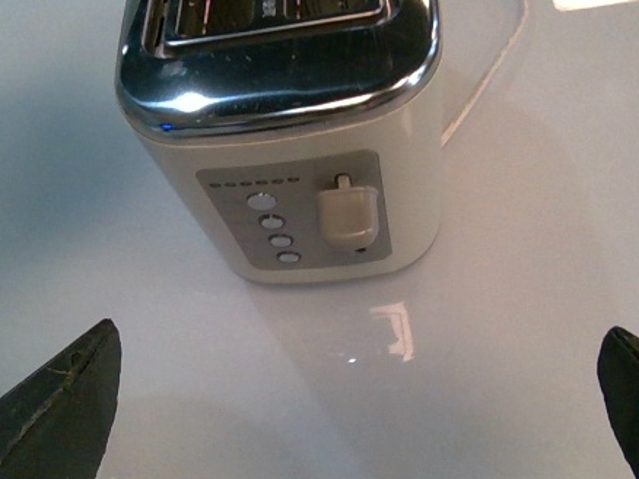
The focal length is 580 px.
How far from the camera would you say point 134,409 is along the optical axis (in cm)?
37.6

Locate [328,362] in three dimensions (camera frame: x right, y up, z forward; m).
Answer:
(0.006, -0.077, 0.369)

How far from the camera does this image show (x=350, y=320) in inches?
14.95

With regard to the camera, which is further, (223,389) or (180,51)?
(223,389)

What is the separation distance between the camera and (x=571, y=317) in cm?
35.9

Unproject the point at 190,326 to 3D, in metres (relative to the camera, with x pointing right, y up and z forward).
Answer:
(-0.088, -0.059, 0.397)

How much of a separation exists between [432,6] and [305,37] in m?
0.057

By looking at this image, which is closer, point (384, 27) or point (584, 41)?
point (384, 27)

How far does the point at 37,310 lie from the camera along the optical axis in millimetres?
427

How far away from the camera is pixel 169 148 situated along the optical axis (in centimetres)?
24.9

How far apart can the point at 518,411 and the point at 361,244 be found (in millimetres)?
152

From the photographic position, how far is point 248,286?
0.403 m

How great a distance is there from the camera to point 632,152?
409 mm

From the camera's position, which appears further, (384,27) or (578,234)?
(578,234)

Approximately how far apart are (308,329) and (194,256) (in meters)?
0.105

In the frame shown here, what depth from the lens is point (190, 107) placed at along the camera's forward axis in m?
0.240

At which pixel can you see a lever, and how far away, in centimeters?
(347, 212), 26.4 centimeters

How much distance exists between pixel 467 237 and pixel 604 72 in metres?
0.183
